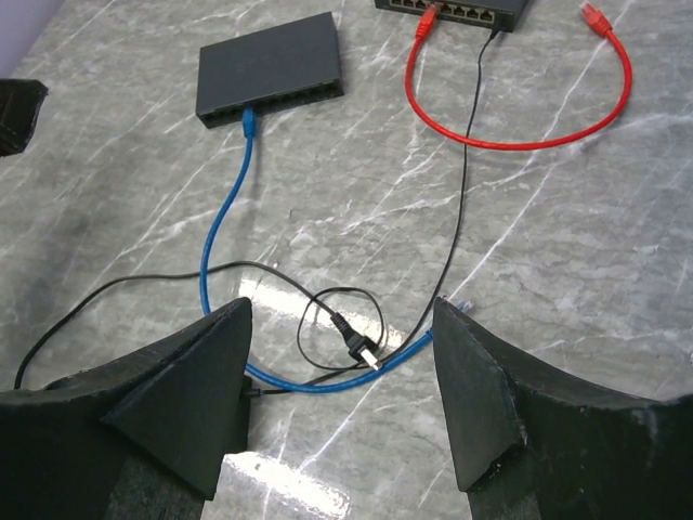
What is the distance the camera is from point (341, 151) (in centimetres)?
42.2

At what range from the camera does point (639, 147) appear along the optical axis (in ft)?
1.171

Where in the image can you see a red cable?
(509, 145)

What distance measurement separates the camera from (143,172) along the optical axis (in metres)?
0.471

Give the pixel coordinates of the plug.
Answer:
[463, 308]

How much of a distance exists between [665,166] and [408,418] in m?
0.292

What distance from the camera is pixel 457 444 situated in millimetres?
112

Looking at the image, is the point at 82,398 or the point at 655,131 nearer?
the point at 82,398

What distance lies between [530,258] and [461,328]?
10.19 inches

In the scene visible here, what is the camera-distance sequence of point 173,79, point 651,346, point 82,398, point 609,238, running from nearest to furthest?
point 82,398
point 651,346
point 609,238
point 173,79

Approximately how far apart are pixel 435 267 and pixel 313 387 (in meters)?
0.140

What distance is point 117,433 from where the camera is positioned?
68 mm

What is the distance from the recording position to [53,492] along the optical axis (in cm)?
5.8

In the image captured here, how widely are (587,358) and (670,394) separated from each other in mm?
55

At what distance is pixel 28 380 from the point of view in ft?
1.331

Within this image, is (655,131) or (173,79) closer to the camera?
(655,131)

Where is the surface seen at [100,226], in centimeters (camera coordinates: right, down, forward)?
(-27.5, -3.3, 45.6)

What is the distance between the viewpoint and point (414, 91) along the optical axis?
43.0cm

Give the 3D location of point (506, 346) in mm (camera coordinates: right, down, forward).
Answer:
(36, 21, 102)
